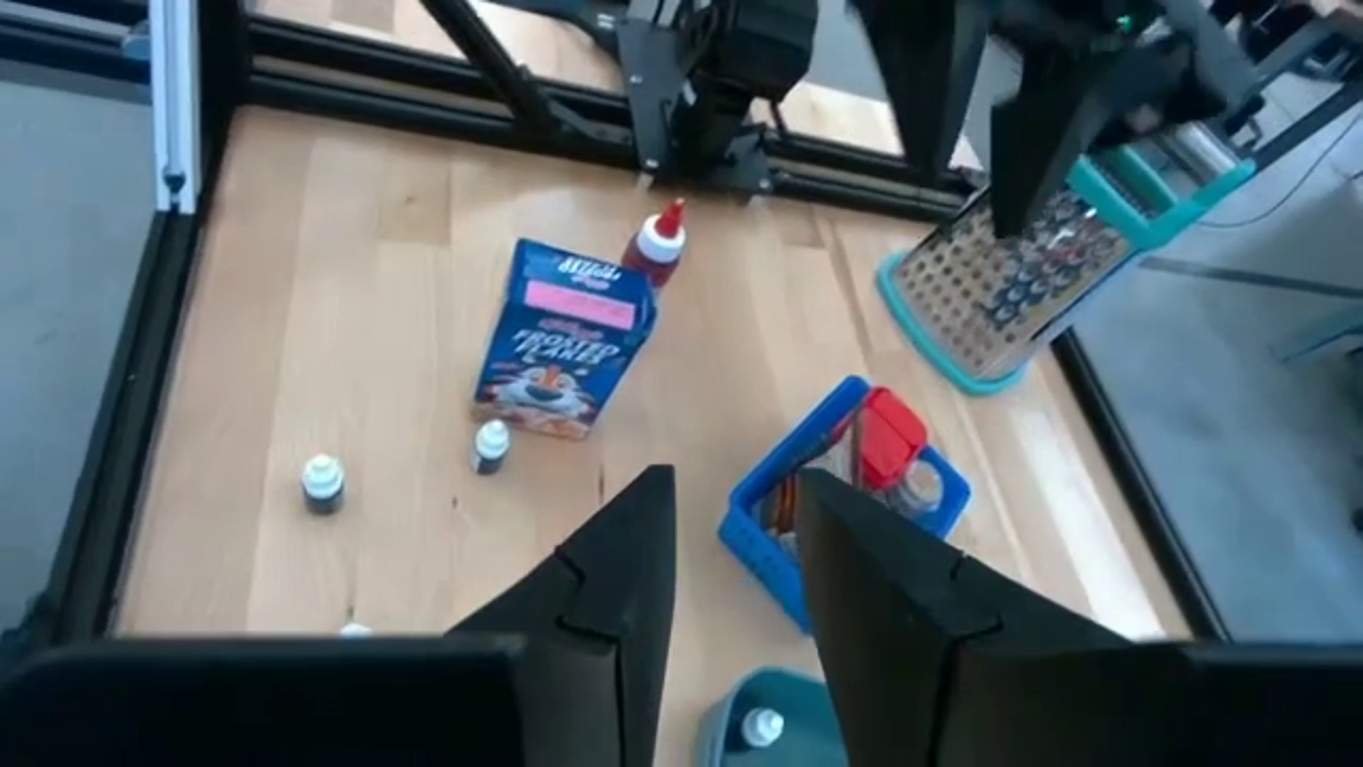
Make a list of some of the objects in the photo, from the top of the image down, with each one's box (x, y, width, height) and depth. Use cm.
red-capped sauce bottle: [622, 198, 64, 92]; 42.7 cm
red plastic lid: [654, 198, 32, 41]; 42.3 cm
blue cereal box: [473, 239, 183, 200]; 35.0 cm
blue plastic basket: [718, 375, 253, 258]; 40.5 cm
red plastic lid: [860, 386, 69, 104]; 42.8 cm
small dropper bottle: [473, 420, 36, 55]; 38.1 cm
teal plastic container: [694, 667, 154, 100]; 39.1 cm

